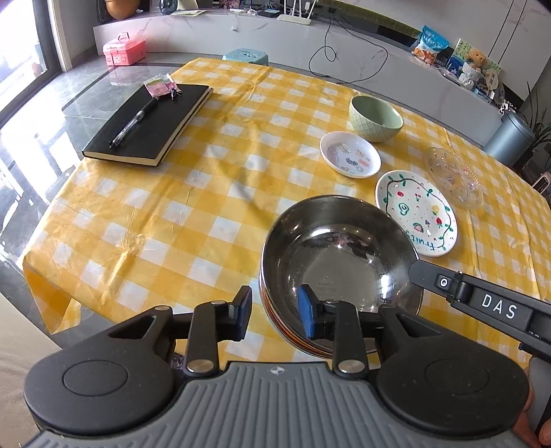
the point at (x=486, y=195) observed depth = 16 in
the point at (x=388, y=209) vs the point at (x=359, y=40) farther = the point at (x=359, y=40)
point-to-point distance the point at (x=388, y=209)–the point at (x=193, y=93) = 14 in
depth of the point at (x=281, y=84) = 18 in
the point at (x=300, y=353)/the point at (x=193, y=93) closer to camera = the point at (x=300, y=353)
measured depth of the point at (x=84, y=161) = 12 in
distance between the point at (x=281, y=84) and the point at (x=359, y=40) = 43 in
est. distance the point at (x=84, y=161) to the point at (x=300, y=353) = 16 in
